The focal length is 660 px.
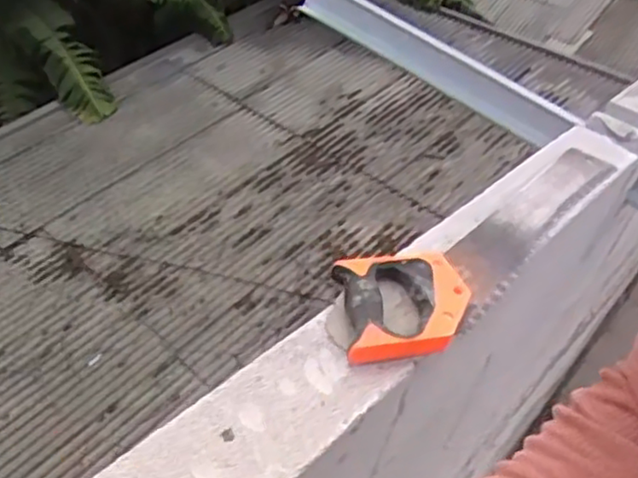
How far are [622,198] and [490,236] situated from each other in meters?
0.453

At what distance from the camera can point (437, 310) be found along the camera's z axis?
0.639 metres

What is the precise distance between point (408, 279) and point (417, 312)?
3.8cm

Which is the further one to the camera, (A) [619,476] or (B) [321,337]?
(B) [321,337]

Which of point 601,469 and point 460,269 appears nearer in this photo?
point 601,469

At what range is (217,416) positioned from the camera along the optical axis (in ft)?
1.711

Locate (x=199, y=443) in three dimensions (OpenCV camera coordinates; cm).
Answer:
(-9.1, 15.5, 50.0)

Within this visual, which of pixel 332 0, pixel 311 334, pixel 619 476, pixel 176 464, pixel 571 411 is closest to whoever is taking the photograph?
pixel 619 476

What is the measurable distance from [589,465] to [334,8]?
3.588ft

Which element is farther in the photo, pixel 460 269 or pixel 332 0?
pixel 332 0

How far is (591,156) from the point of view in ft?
3.199

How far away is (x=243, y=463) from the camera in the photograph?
49.6cm

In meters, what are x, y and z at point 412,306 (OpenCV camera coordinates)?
(0.087, 0.064, 0.654)

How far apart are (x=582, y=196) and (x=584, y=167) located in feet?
0.258

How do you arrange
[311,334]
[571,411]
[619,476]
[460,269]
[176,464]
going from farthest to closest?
[460,269] → [311,334] → [176,464] → [571,411] → [619,476]

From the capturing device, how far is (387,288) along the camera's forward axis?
675 millimetres

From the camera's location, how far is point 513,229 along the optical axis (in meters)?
0.794

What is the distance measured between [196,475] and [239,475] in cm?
3.1

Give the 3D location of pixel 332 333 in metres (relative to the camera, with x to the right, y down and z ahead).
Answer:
(0.011, 0.087, 0.623)

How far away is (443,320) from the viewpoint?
2.070 feet

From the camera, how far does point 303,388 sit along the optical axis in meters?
0.561

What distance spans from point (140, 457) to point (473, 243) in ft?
1.409

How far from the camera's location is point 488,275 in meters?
0.711
